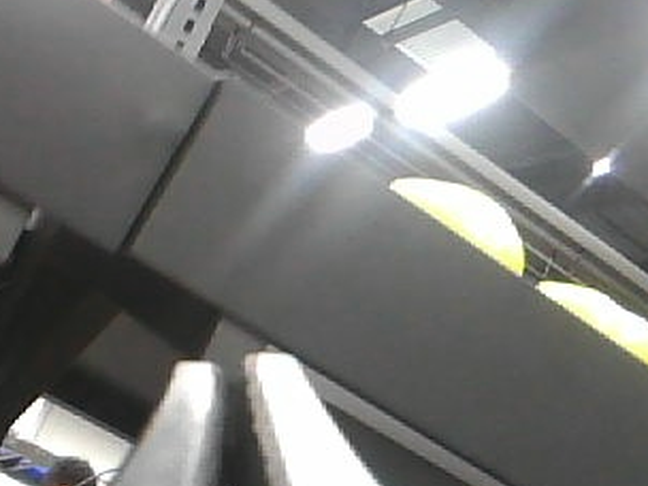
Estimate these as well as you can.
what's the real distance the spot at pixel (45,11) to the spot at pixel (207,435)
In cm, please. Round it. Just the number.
40
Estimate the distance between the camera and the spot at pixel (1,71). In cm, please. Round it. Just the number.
45
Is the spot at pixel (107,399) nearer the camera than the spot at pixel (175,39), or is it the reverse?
spot at pixel (175,39)
